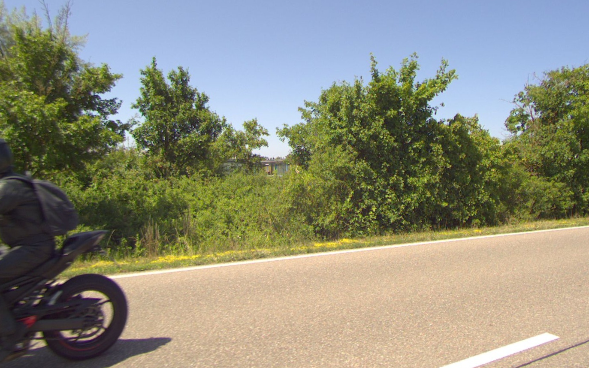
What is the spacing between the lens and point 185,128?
53.6ft

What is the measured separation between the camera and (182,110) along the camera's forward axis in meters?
15.7

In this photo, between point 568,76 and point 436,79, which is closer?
point 436,79

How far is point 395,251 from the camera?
25.3ft

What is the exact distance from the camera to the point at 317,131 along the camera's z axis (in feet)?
48.6

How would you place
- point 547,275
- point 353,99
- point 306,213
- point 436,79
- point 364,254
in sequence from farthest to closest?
point 436,79
point 353,99
point 306,213
point 364,254
point 547,275

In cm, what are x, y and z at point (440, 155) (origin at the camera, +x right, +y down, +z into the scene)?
(439, -84, 1296)

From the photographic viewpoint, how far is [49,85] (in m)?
9.60

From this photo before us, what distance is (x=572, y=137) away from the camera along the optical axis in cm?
1721

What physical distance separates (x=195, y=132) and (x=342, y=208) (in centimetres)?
715

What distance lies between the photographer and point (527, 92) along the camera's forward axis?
1958cm

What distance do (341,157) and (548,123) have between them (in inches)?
429

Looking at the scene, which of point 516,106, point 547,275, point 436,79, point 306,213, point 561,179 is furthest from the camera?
point 516,106

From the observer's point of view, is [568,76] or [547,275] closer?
[547,275]

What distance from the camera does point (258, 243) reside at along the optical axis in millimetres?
4039

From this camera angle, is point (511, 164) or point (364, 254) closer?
point (364, 254)

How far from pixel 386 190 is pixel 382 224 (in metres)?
0.91

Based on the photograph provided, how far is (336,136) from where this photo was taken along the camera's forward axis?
12.7 m

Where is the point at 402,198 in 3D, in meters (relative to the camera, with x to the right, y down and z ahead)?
(3.01, 0.40, 12.02)

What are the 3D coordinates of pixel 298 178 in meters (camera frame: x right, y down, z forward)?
(0.10, -0.14, 10.87)

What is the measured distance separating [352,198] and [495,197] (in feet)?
19.6

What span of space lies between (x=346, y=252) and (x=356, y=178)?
436cm

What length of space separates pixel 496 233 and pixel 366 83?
501 cm
